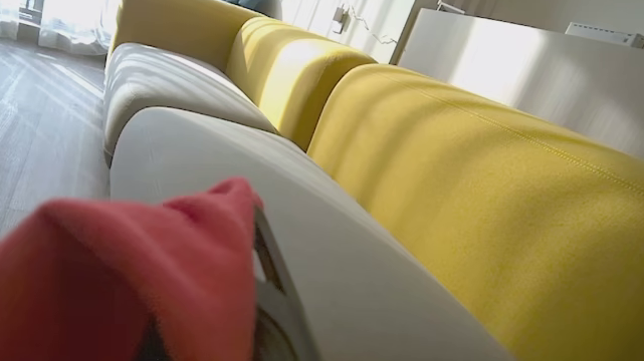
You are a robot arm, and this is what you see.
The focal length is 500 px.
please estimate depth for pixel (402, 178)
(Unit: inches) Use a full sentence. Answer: Along the camera's viewing axis, pixel (402, 178) is 48.1 in out.
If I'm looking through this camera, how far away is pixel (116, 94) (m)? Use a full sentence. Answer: Along the camera's viewing axis, pixel (116, 94) is 1.691 m out.
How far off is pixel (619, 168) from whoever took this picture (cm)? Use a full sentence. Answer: Pixel (619, 168) lies at roughly 91.3 cm from the camera.
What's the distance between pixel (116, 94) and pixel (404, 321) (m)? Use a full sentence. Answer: distance from pixel (116, 94) to pixel (404, 321) is roughly 1.337 m
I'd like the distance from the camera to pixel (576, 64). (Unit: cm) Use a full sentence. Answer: The distance from the camera to pixel (576, 64) is 132.4 cm.
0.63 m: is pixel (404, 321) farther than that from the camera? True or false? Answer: True
